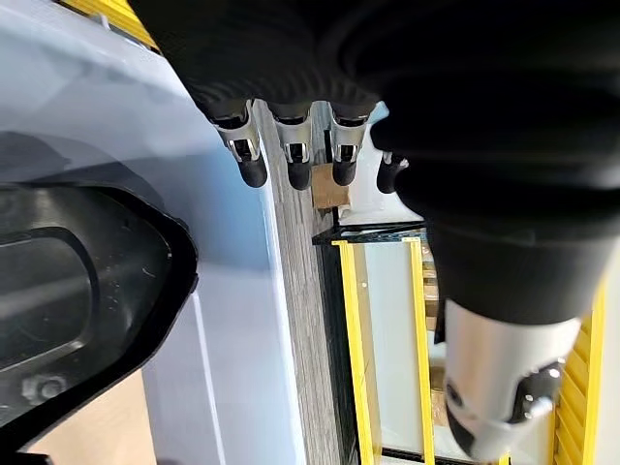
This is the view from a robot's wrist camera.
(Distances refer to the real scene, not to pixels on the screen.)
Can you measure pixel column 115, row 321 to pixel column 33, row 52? 0.152 m
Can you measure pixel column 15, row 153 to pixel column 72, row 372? 0.123 m
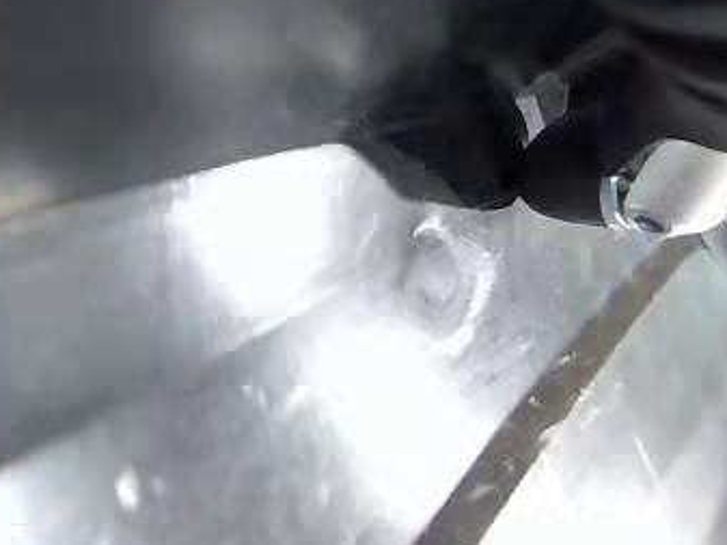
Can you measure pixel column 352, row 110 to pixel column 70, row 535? 0.062 m
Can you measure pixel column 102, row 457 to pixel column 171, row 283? 0.023 m
